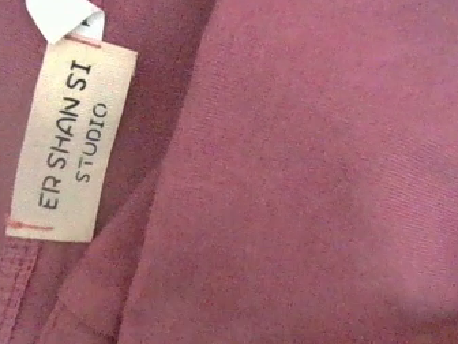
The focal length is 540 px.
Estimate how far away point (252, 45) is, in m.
0.102
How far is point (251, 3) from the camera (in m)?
0.103
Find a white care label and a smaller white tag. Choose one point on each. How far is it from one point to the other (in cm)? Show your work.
White care label: at (85, 75), depth ≈ 10.1 cm
Smaller white tag: at (60, 14), depth ≈ 9.8 cm
Gap across the image ≈ 1.1 cm
Depth gap = 10.1 - 9.8 = 0.3 cm
Straight-line distance = √(gap across the image² + depth gap²) = √(1.1² + 0.3²) = 1.1 cm
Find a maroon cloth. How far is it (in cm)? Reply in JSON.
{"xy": [382, 164], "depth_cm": 10.8}
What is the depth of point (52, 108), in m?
0.101
